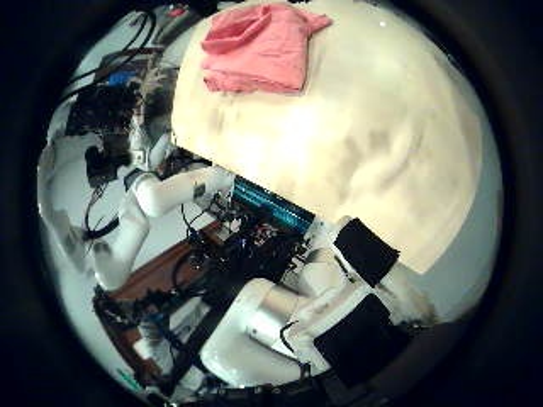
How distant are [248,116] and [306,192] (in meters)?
0.258

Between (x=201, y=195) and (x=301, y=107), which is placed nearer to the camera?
(x=301, y=107)

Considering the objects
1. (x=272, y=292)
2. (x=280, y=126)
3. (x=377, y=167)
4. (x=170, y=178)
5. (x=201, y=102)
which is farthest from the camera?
(x=201, y=102)

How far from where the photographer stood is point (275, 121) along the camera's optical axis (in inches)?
11.08

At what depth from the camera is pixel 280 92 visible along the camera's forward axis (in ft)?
0.795

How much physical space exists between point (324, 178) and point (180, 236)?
68.31 inches

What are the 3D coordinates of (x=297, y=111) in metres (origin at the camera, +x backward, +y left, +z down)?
(-0.247, -0.069, -0.200)

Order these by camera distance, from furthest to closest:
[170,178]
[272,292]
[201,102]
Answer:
[201,102] > [170,178] > [272,292]

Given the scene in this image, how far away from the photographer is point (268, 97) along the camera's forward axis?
26.4 cm

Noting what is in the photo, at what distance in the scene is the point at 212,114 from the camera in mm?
368

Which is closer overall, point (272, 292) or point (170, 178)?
point (272, 292)

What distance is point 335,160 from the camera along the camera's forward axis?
248mm

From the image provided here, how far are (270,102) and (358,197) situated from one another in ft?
1.006

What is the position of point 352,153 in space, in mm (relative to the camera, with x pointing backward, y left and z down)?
(-224, -176, -96)

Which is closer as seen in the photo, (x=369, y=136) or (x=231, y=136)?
(x=369, y=136)

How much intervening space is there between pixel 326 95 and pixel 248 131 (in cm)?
21.7

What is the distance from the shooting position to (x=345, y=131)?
0.706 ft

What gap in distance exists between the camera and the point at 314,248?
0.897ft

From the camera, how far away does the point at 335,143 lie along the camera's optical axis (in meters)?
0.235

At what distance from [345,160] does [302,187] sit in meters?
0.118

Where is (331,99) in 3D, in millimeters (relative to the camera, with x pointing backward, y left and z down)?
(-201, -134, -208)

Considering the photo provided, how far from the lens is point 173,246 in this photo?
124.1 cm

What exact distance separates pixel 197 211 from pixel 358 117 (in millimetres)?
2183
